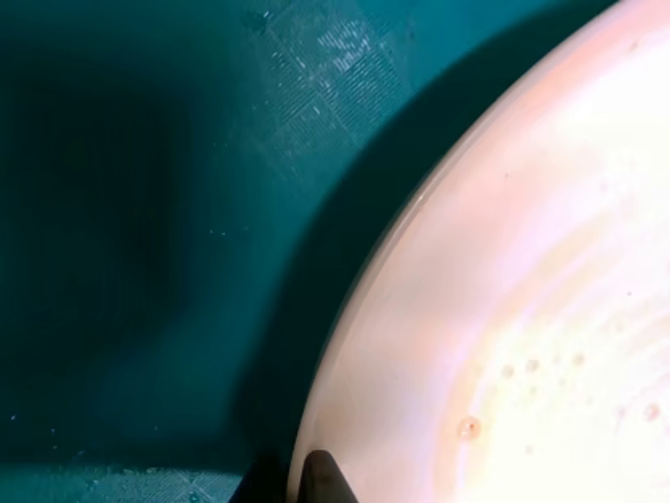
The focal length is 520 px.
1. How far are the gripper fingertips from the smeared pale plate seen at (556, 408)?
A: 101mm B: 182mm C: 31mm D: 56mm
D: 56mm
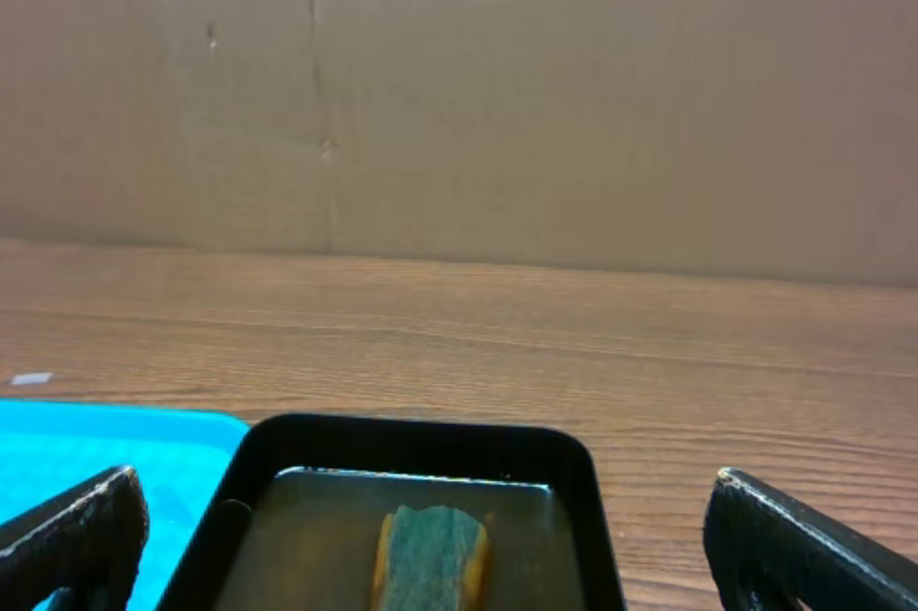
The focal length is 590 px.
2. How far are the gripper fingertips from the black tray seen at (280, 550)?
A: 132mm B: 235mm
B: 235mm
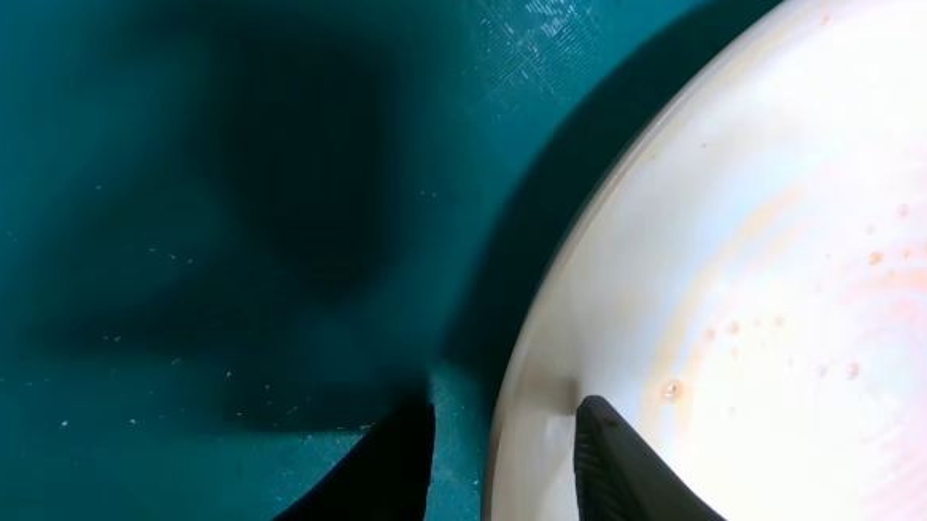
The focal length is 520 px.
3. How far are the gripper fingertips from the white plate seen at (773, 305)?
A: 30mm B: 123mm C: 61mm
C: 61mm
